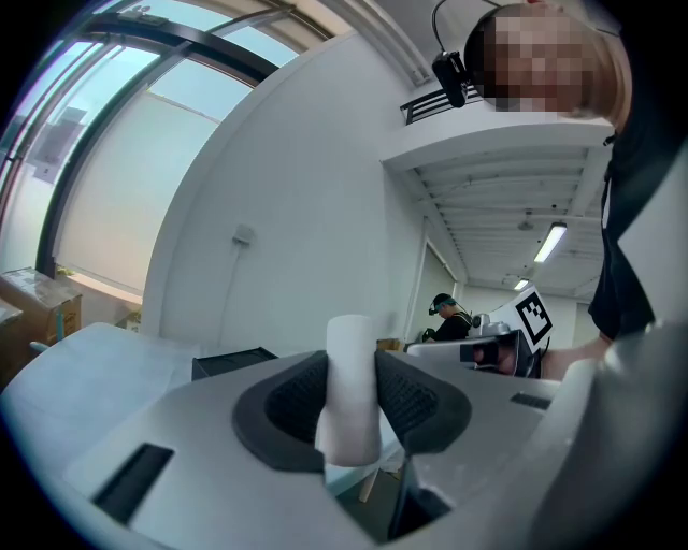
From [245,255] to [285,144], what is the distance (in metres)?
0.687

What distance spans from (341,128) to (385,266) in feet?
4.107

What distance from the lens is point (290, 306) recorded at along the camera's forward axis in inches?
35.66

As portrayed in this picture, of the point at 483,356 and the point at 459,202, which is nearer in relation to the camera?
the point at 483,356

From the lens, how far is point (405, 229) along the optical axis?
5.678ft

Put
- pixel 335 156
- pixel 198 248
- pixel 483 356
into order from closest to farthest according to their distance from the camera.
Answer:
pixel 483 356 < pixel 198 248 < pixel 335 156

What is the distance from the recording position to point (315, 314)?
3.360 feet

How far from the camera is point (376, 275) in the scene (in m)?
1.430

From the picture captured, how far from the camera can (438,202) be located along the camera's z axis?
195.0 centimetres

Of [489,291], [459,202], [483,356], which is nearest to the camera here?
[483,356]

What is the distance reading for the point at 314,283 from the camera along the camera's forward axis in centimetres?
100.3

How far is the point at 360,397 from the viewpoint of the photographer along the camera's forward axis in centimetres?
8.4

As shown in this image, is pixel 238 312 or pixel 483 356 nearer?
pixel 483 356

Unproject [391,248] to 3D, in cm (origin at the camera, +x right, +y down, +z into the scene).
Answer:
(44.8, -25.3, 156.2)

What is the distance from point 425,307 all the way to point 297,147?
288.9cm

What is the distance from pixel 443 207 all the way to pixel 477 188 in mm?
575

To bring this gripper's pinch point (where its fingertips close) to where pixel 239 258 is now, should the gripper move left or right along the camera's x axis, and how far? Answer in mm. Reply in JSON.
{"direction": "left", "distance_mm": 529}

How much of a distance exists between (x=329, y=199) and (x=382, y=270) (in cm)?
78.8

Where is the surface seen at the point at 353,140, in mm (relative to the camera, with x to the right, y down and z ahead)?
(53, -1099, 1105)

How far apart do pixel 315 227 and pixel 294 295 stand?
439 millimetres

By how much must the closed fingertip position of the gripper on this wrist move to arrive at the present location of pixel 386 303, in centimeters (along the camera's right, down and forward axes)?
(39.0, 24.1, 146.8)

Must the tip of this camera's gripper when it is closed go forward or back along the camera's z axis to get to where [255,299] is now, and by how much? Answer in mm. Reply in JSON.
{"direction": "forward", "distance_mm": 658}

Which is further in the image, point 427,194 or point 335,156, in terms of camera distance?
point 427,194

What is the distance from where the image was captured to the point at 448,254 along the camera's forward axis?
2.923 meters

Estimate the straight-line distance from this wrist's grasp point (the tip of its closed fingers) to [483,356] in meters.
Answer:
0.163

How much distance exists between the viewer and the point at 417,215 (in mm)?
1928

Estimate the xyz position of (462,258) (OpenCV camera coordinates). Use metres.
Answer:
(2.651, -0.361, 3.237)
